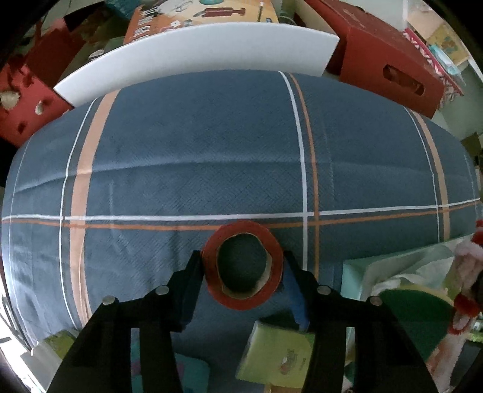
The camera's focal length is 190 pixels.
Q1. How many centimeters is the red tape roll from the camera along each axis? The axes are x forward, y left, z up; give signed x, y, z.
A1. (11.3, 0.3, -6.2)

